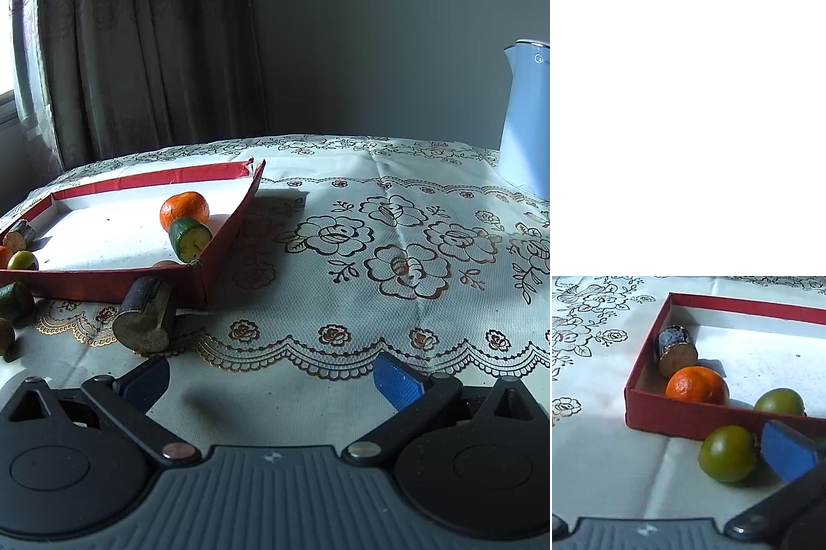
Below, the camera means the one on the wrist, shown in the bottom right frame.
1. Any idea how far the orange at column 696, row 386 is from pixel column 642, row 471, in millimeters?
Approx. 64 millimeters.
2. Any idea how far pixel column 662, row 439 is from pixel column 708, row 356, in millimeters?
Approx. 116 millimeters.
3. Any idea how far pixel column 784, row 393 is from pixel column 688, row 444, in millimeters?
Approx. 73 millimeters.
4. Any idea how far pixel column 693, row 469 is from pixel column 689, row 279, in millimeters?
Approx. 352 millimeters.
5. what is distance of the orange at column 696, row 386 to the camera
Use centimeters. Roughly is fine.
Approx. 23 centimeters.
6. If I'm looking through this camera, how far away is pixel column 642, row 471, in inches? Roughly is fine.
Approx. 8 inches.
